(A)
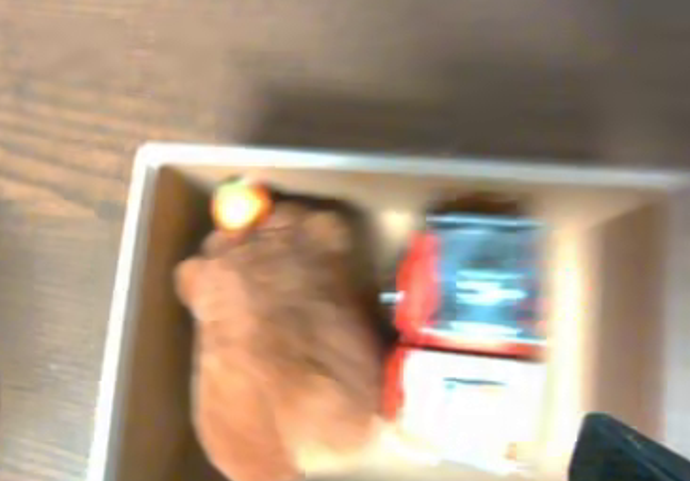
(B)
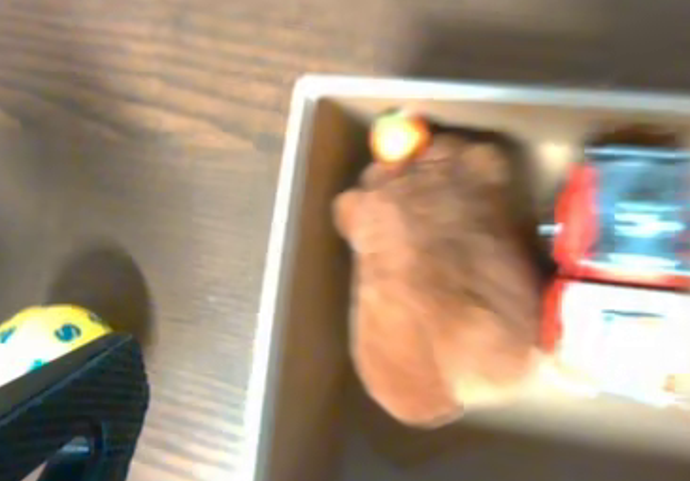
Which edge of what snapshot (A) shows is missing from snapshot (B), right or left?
right
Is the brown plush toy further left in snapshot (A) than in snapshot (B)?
yes
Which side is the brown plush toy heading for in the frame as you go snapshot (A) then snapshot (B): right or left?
right
